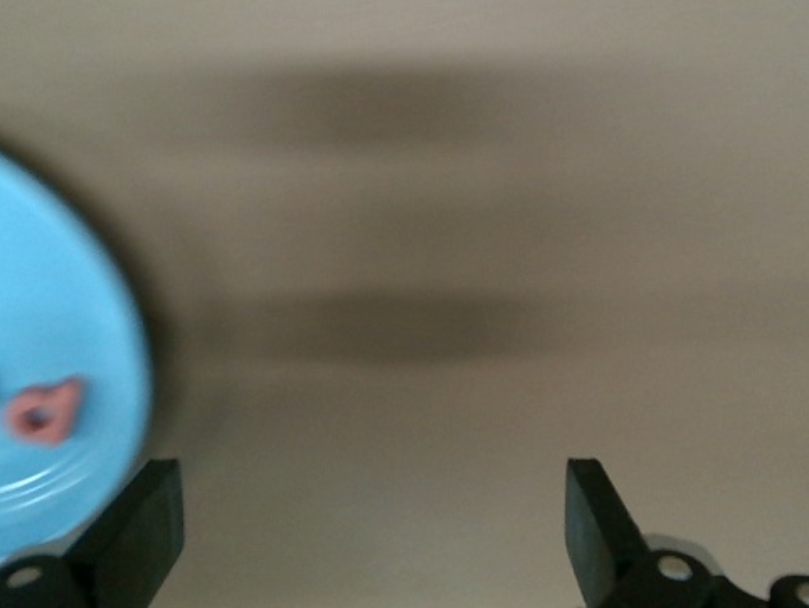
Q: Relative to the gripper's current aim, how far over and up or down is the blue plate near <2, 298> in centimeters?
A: 15.4 cm to the left / 2.5 cm up.
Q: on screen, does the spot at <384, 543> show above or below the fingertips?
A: Below.
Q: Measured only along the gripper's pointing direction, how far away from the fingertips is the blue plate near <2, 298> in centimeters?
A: About 9.4 cm.
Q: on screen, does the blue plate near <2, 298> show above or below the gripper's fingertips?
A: Above.
